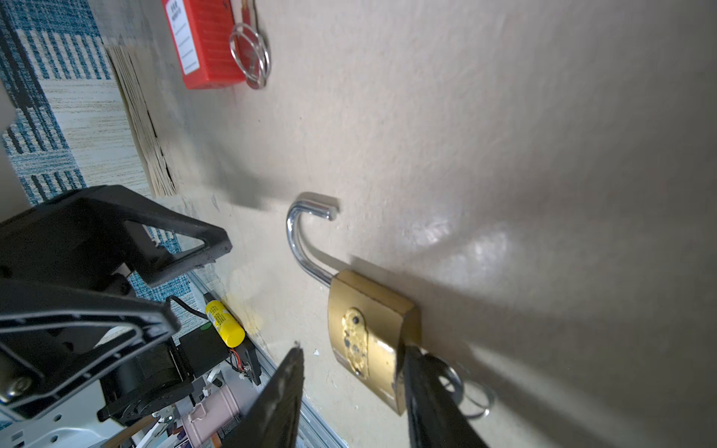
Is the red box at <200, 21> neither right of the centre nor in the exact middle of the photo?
Yes

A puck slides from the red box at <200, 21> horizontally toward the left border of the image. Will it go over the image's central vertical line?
No

